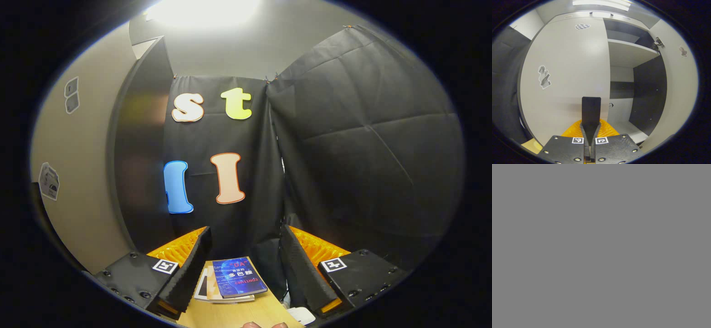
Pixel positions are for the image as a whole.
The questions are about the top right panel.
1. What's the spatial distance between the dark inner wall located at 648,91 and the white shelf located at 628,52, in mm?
247
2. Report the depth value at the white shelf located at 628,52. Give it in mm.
268
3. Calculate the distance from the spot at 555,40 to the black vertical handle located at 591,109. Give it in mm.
217
